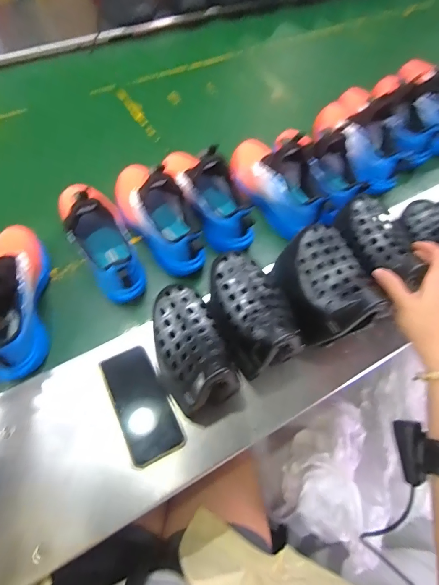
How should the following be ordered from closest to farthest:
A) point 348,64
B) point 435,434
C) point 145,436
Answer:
point 435,434, point 145,436, point 348,64

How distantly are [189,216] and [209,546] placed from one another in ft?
1.782

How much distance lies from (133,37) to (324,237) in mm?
915

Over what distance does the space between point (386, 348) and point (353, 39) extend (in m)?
1.021

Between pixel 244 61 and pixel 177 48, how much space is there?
203mm

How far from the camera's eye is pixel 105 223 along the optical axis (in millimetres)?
584

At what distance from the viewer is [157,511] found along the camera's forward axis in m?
0.600

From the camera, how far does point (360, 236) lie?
463 mm

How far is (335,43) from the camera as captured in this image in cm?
104.0

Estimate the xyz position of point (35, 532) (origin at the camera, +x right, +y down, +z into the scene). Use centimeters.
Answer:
(-23.1, 30.3, 42.2)

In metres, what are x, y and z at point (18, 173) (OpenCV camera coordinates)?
(-0.486, -0.288, 0.809)

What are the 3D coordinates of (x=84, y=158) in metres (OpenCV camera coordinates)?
(-0.359, -0.358, 0.890)

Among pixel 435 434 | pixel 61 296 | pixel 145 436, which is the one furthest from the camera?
pixel 61 296

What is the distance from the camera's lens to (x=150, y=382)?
48.8 cm

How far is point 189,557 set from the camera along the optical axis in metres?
0.521

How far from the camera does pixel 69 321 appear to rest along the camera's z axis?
0.577 meters

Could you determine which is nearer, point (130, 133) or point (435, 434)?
point (435, 434)

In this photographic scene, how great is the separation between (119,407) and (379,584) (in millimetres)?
751

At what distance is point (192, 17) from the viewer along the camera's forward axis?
3.192ft

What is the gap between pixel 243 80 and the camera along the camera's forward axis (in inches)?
35.46

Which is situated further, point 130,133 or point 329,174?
point 130,133

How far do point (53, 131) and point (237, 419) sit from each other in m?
0.807

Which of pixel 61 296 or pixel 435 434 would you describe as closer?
pixel 435 434
